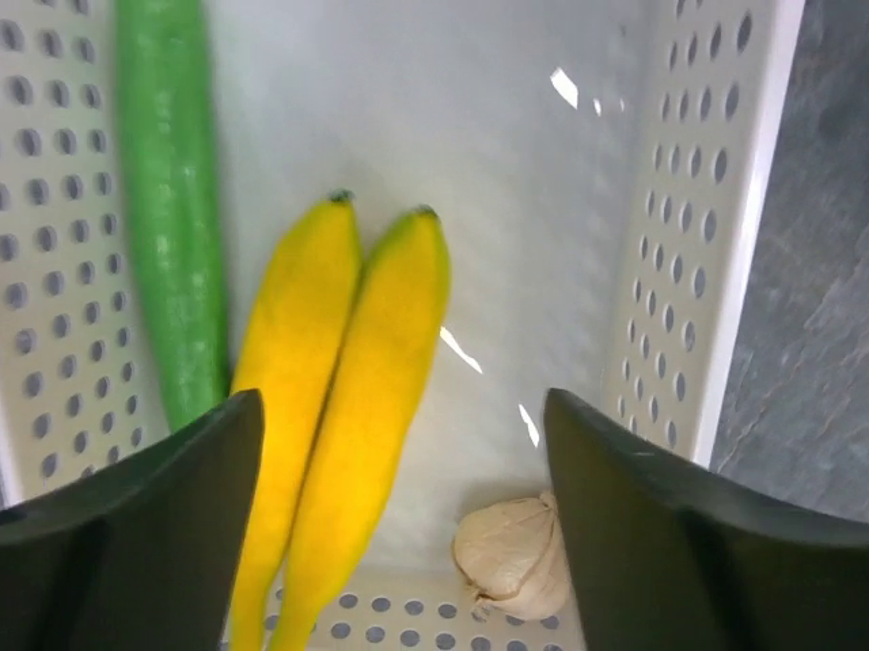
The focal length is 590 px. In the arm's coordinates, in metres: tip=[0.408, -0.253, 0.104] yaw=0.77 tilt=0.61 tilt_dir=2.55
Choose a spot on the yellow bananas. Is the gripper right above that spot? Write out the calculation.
Yellow bananas: at (349, 393)
Where the gripper would land: (424, 345)
Gap right in the picture ~ -0.024 m
Gap up in the picture ~ -0.017 m
Picture right, in the arm's axes = (cos(yaw), sin(yaw)) = (cos(0.77), sin(0.77)) = (0.718, 0.696)
Picture up, in the arm's axes = (-sin(yaw), cos(yaw)) = (-0.696, 0.718)
Move = gap right * picture right + gap up * picture up = -0.024 * (0.718, 0.696) + (-0.017) * (-0.696, 0.718) = (-0.005, -0.029) m
Target = tip + move = (0.408, -0.253) + (-0.005, -0.029) = (0.403, -0.282) m
Length of the move = sqrt((-0.005)**2 + (-0.029)**2) = 0.029 m
Lined up (within 0.02 m)? 0.029 >= 0.02, so no
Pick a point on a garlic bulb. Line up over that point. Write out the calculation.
Garlic bulb: at (515, 556)
Where the gripper would land: (424, 345)
Gap right in the picture ~ 0.033 m
Gap up in the picture ~ -0.088 m
Picture right, in the arm's axes = (cos(yaw), sin(yaw)) = (cos(0.77), sin(0.77)) = (0.718, 0.696)
Picture up, in the arm's axes = (-sin(yaw), cos(yaw)) = (-0.696, 0.718)
Move = gap right * picture right + gap up * picture up = 0.033 * (0.718, 0.696) + (-0.088) * (-0.696, 0.718) = (0.085, -0.040) m
Target = tip + move = (0.408, -0.253) + (0.085, -0.040) = (0.493, -0.293) m
Length of the move = sqrt(0.085**2 + (-0.040)**2) = 0.094 m
Already lined up (within 0.02 m)? 0.094 >= 0.02, so no
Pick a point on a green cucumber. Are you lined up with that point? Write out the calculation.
Green cucumber: at (173, 217)
Where the gripper would land: (424, 345)
Gap right in the picture ~ -0.092 m
Gap up in the picture ~ 0.039 m
Picture right, in the arm's axes = (cos(yaw), sin(yaw)) = (cos(0.77), sin(0.77)) = (0.718, 0.696)
Picture up, in the arm's axes = (-sin(yaw), cos(yaw)) = (-0.696, 0.718)
Move = gap right * picture right + gap up * picture up = -0.092 * (0.718, 0.696) + 0.039 * (-0.696, 0.718) = (-0.093, -0.036) m
Target = tip + move = (0.408, -0.253) + (-0.093, -0.036) = (0.315, -0.289) m
Length of the move = sqrt((-0.093)**2 + (-0.036)**2) = 0.100 m
Lined up (within 0.02 m)? 0.100 >= 0.02, so no
